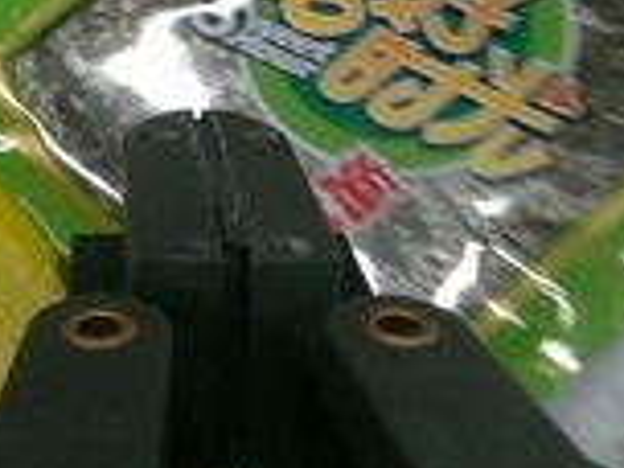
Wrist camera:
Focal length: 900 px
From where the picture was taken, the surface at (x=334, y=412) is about 2.8 inches away.
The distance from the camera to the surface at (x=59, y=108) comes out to 5.5 inches.
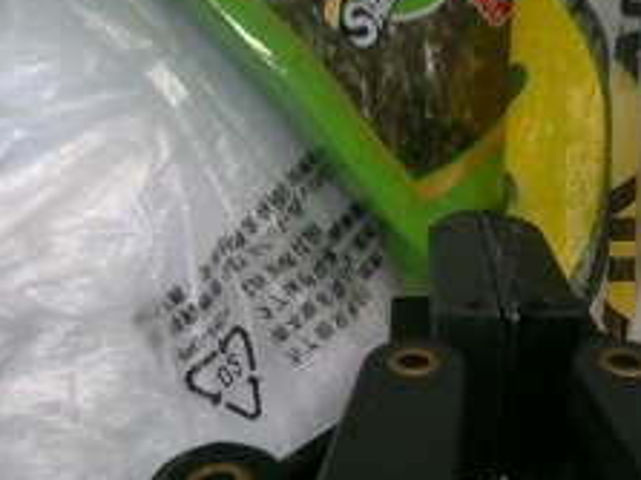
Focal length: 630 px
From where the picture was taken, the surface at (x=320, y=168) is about 5.6 inches away.
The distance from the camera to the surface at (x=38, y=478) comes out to 4.1 inches.
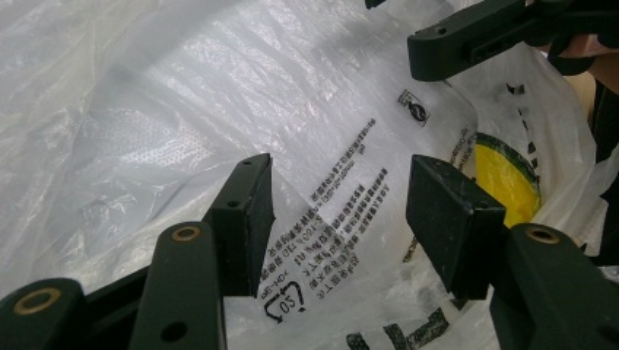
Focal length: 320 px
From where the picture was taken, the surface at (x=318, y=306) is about 4.6 inches away.
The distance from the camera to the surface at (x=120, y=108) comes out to 4.5 inches.
